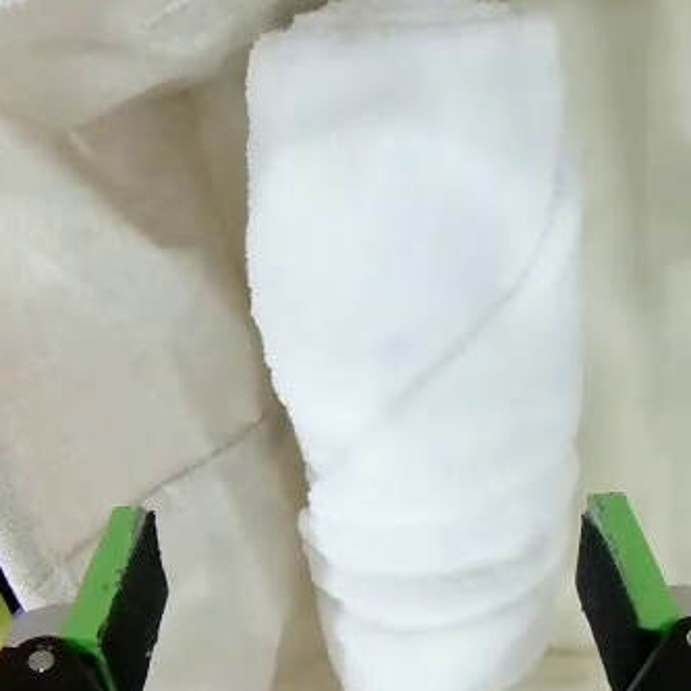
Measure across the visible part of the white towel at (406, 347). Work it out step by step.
True span ≈ 7.7 cm
Edges: (264, 347), (579, 347)
Span in pixels = 579 − 264 = 315 px
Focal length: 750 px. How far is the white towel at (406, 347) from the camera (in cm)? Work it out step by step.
Distance = focal length × true span ÷ span in pixels = 750 × 7.7 ÷ 315 = 18.3 cm
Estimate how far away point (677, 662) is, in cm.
8.6
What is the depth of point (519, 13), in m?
0.15
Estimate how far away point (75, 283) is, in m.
0.19
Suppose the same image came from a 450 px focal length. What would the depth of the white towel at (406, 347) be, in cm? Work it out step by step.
Distance = focal length × true span ÷ span in pixels = 450 × 7.7 ÷ 315 = 11.0 cm
